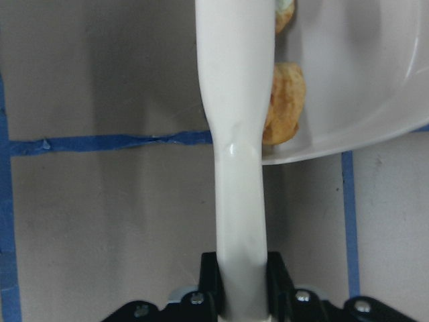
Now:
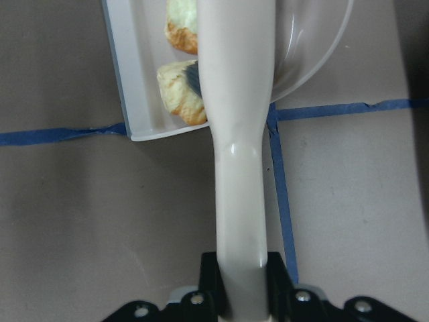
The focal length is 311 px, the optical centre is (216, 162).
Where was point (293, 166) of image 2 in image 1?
[365, 187]
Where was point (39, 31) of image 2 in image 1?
[103, 26]
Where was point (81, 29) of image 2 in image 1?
[148, 26]
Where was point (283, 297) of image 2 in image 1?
on the gripper
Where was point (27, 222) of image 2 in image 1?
[81, 235]
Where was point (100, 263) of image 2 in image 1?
[154, 283]
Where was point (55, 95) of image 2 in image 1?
[118, 98]
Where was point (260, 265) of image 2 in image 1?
moved
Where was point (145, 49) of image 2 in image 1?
hidden
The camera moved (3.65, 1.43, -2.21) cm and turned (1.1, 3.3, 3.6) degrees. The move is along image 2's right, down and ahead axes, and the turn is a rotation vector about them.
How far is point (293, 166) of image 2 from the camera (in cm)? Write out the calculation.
Same point in image 1: (365, 187)
Lens distortion: small
With the camera's turn undone = (365, 187) rotated by (-1.1, -3.3, -3.6) degrees = (345, 184)
Parallax in x = 345 - 293 = 52 px
Pixels from centre = 345 - 216 = 129 px
Depth = (focal length * move right - pixels from centre * move ahead) / parallax = (311 * 3.65 - 129 * (-2.21)) / 52 = (1135.15 - (-285.09)) / 52 = 1420.24 / 52 = 27.3 cm
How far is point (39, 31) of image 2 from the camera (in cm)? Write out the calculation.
Same point in image 1: (103, 26)
Lens distortion: small
With the camera's turn undone = (103, 26) rotated by (-1.1, -3.3, -3.6) degrees = (75, 38)
Parallax in x = 75 - 39 = 36 px
Pixels from centre = 75 - 216 = -141 px
Depth = (focal length * move right - pixels from centre * move ahead) / parallax = (311 * 3.65 - (-141) * (-2.21)) / 36 = (1135.15 - 311.61) / 36 = 823.54 / 36 = 22.9 cm
